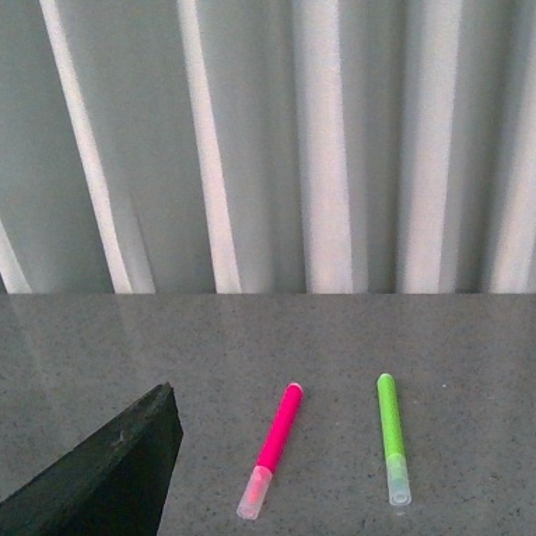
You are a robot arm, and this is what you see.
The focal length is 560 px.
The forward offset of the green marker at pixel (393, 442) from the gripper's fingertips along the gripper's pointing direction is 24.1 cm.
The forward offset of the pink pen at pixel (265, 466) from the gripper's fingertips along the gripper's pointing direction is 21.6 cm.
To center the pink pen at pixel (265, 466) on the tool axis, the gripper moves 7.4 cm left and 26.4 cm down.
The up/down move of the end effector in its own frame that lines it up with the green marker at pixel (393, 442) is 26.4 cm down.
